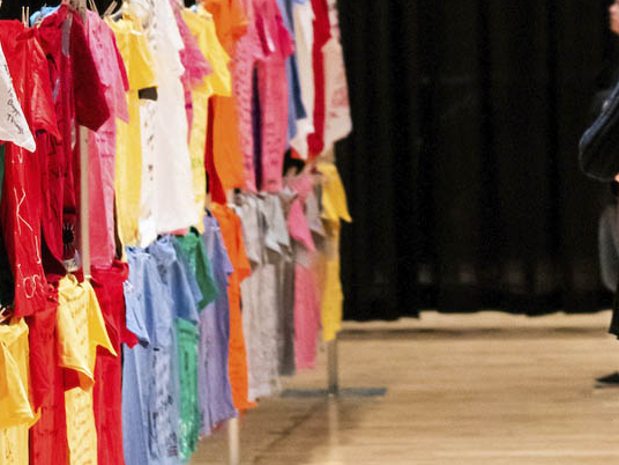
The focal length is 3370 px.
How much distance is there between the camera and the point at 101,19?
777cm

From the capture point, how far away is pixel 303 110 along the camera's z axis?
1170cm

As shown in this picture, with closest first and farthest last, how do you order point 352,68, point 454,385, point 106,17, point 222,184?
point 106,17 < point 222,184 < point 454,385 < point 352,68

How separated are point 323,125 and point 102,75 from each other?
4917 mm

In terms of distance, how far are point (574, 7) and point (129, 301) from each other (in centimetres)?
887

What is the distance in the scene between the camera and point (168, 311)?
8636 mm

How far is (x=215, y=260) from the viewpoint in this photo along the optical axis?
9525 mm

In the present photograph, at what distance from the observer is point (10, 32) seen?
685 centimetres

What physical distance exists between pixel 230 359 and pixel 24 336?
3185mm

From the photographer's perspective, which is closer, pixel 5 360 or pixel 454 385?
pixel 5 360

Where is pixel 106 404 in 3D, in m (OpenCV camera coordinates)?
(-0.47, 0.40, 7.84)

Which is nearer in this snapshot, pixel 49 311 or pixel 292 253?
pixel 49 311

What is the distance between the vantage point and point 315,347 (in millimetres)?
12066

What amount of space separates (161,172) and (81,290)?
1.53 metres

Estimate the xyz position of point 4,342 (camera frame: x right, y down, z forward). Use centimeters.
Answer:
(-59, 21, 651)

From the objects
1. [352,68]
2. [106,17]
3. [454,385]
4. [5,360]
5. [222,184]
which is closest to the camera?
[5,360]

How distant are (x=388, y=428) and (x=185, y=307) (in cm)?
359

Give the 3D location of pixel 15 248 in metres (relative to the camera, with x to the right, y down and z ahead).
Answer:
(-0.59, 0.03, 6.75)

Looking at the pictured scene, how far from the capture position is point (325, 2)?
12.3m

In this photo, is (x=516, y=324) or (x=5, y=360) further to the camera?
(x=516, y=324)

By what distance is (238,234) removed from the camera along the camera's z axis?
9.98 metres

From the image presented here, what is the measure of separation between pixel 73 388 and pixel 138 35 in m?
1.21

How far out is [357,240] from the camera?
54.7ft
